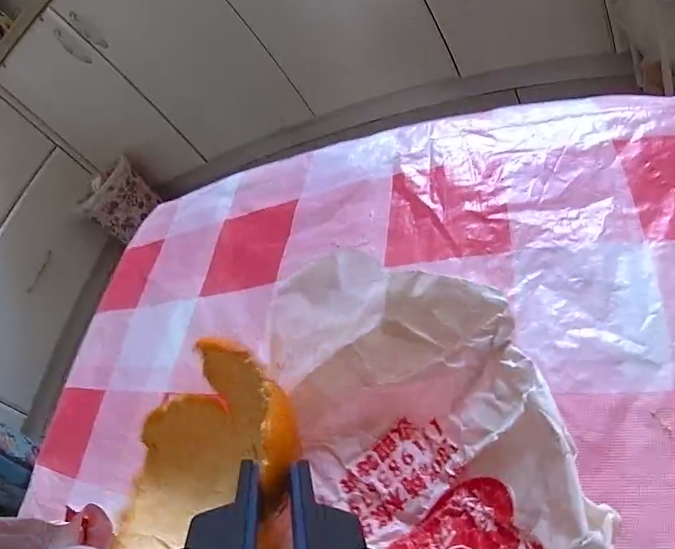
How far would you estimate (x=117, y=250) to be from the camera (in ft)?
4.474

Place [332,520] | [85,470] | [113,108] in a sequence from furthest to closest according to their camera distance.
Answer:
[113,108] > [85,470] > [332,520]

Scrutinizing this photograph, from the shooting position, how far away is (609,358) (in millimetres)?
128

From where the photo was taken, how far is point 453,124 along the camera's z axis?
0.235 m

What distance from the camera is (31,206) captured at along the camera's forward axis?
43.02 inches

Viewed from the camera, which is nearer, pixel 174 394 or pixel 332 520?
pixel 332 520

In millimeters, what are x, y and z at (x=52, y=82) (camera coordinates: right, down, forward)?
(-768, -600, 1016)

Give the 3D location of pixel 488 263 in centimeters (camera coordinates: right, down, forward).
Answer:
(6.0, -0.6, 17.2)

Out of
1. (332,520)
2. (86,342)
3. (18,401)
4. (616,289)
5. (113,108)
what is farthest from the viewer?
(113,108)

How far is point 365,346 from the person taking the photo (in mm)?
148

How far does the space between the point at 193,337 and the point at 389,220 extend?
118mm

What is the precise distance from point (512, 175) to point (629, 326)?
3.51 inches

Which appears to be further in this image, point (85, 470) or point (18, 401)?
point (18, 401)

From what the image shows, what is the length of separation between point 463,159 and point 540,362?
0.114 meters

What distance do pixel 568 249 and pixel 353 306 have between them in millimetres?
88

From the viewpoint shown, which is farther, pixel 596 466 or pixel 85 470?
pixel 85 470

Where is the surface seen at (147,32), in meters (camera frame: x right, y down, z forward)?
(-0.423, -0.613, 0.910)

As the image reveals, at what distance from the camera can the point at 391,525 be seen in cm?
12.3

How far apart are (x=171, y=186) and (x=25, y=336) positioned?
2.118ft

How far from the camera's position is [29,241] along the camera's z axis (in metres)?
1.074

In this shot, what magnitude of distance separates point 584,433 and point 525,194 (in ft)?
0.345

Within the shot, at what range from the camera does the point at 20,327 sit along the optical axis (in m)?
1.009

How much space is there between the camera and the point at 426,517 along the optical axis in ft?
0.394
